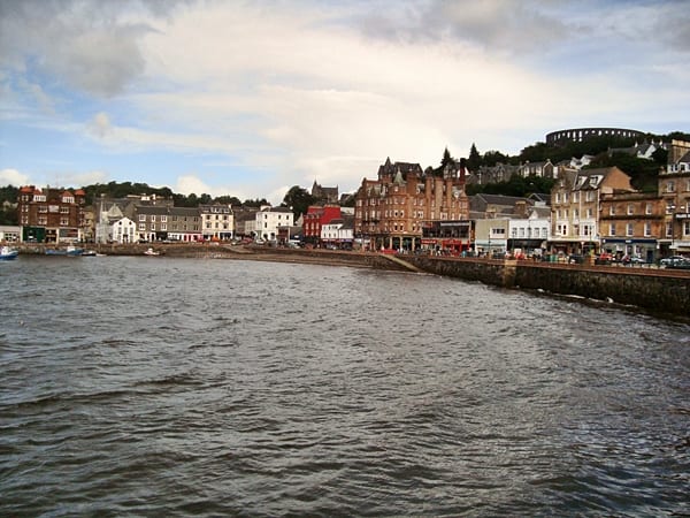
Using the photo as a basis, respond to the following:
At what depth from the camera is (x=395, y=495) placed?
10.1 meters

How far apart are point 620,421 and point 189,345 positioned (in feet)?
47.9

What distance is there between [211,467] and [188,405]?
12.5 ft

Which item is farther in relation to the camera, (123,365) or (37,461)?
(123,365)

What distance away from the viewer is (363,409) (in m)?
14.6

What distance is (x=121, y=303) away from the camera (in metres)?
34.7

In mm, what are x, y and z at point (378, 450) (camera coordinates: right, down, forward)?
(685, 3866, 11953)

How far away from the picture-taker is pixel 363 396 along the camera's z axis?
51.6 ft

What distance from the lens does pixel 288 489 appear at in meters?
10.2

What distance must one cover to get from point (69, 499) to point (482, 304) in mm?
31225

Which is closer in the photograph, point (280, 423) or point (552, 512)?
point (552, 512)

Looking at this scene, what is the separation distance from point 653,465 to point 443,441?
4.09 m

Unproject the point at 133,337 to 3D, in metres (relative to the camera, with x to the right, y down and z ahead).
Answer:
(-8.25, 3.08, 23.16)

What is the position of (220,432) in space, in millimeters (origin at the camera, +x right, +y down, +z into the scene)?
(-2685, 3725, 12742)

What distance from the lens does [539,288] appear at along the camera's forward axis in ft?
164

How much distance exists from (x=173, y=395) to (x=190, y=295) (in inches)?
1019

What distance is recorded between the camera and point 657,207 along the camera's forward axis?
55.2 meters

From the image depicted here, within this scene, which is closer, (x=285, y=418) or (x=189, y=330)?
(x=285, y=418)

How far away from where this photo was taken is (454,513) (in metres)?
9.47

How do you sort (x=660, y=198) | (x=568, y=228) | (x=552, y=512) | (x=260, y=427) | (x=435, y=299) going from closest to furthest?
(x=552, y=512) < (x=260, y=427) < (x=435, y=299) < (x=660, y=198) < (x=568, y=228)

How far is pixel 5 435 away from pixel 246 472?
5.49 m

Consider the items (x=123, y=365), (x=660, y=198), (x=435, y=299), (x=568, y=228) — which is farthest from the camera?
(x=568, y=228)

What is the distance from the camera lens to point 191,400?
1498 cm
